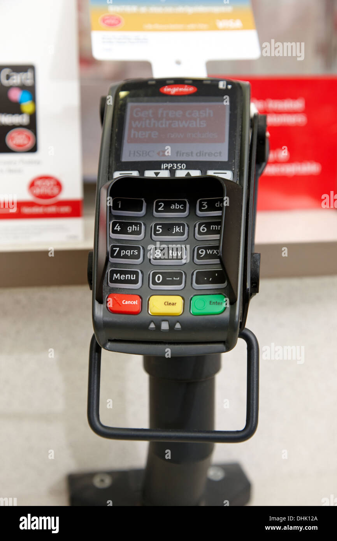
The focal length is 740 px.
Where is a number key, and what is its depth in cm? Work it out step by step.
Pixel: (169, 231)
Opposite edges: (152, 231), (188, 230)
Apparent span = sqrt((188 - 152)**2 + (231 - 230)**2) = 36 px
Real span ~ 2.0 cm
Depth = focal length * real span / apparent span = 740 * 2.0 / 36 = 41.1 cm
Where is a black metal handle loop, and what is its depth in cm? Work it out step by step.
Pixel: (178, 432)
Opposite edges: (87, 410), (258, 400)
Apparent span = sqrt((258 - 87)**2 + (410 - 400)**2) = 171 px
Real span ~ 9.7 cm
Depth = focal length * real span / apparent span = 740 * 9.7 / 171 = 42.0 cm
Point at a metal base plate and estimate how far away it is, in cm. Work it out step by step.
Pixel: (131, 487)
Opposite edges: (70, 489), (250, 485)
Apparent span = sqrt((250 - 70)**2 + (489 - 485)**2) = 180 px
Real span ~ 14.9 cm
Depth = focal length * real span / apparent span = 740 * 14.9 / 180 = 61.3 cm
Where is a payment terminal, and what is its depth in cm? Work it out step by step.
Pixel: (174, 216)
Opposite edges: (164, 355), (188, 80)
Apparent span = sqrt((188 - 164)**2 + (355 - 80)**2) = 276 px
Real span ~ 15.4 cm
Depth = focal length * real span / apparent span = 740 * 15.4 / 276 = 41.3 cm
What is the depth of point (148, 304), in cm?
40.7
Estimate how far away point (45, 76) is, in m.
0.51
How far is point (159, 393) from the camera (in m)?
0.51
